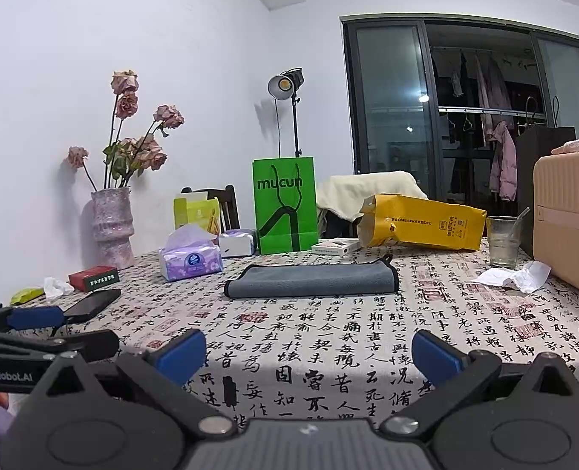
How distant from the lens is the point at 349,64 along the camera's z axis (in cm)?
224.9

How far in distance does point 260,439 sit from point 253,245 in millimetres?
861

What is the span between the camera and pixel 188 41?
1.317 m

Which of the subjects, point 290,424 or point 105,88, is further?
point 105,88

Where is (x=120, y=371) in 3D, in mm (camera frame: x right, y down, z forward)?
(-49, 37, 74)

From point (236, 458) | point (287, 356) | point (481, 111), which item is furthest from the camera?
point (481, 111)

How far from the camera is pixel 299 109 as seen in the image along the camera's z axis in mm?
2278

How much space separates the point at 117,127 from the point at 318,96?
5.592ft

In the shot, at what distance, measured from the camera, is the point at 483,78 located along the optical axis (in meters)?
2.783

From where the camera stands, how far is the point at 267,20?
2221mm

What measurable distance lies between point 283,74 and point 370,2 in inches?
42.63

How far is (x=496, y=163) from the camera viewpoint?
2728 millimetres

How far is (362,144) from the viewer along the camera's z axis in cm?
234.6

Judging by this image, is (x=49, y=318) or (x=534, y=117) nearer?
(x=49, y=318)

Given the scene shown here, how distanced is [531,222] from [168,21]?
1.591 metres

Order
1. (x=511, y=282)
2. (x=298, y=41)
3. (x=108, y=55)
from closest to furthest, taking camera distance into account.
(x=511, y=282)
(x=108, y=55)
(x=298, y=41)

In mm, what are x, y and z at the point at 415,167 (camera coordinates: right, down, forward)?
(970, -535, 2293)

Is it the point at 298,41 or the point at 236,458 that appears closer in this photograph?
the point at 236,458

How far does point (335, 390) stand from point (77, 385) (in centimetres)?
27.1

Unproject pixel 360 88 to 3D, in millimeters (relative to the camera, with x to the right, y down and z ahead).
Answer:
(539, -1166, 2277)

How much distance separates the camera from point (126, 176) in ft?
2.768

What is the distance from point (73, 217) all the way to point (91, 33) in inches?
25.41

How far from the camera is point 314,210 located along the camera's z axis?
0.925 metres
